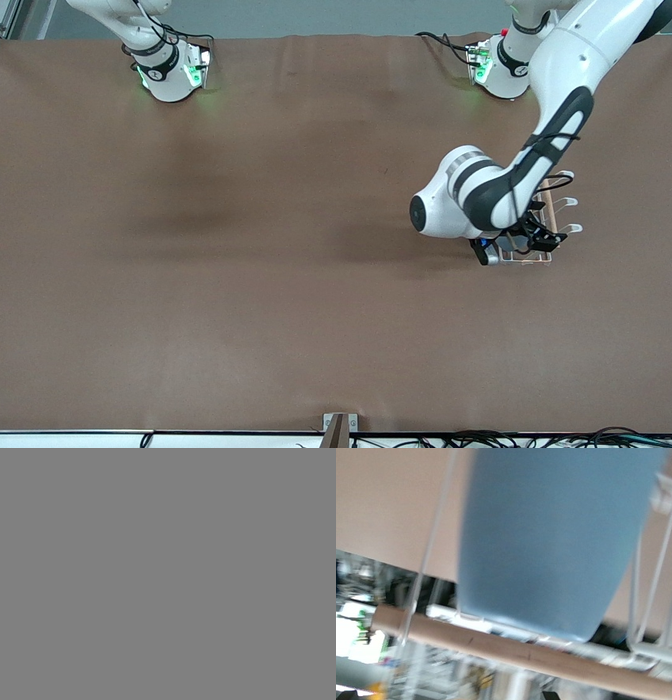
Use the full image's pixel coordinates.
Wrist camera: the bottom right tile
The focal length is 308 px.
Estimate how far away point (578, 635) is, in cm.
15.5
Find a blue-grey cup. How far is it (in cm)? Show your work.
Pixel: (561, 519)
Opposite edges: (470, 483), (642, 524)
Size in pixels = sqrt((642 - 470)^2 + (524 - 483)^2) = 177 px
Real size: about 8.8 cm
Distance from the camera = focal length * real size / size in pixels = 308 * 8.8 / 177 = 15.3 cm
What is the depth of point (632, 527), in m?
0.15
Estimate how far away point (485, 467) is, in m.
0.15
